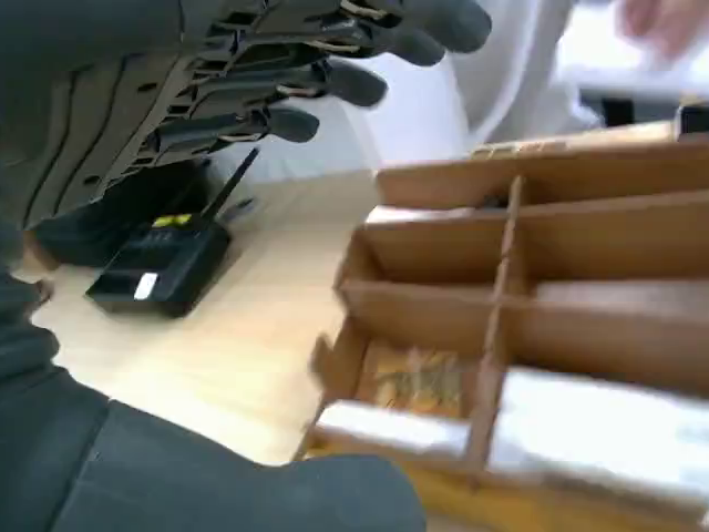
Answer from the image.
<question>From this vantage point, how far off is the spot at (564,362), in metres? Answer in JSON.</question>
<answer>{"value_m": 0.252}</answer>
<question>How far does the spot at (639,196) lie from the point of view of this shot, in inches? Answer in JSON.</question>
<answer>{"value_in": 9.8}</answer>
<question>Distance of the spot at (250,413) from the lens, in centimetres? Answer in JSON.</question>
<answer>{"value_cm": 39.4}</answer>
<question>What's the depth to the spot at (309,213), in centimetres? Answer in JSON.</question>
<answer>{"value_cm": 65.3}</answer>
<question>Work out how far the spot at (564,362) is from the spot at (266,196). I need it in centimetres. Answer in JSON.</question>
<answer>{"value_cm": 59.0}</answer>
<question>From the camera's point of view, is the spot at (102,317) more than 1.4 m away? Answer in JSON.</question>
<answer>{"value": false}</answer>
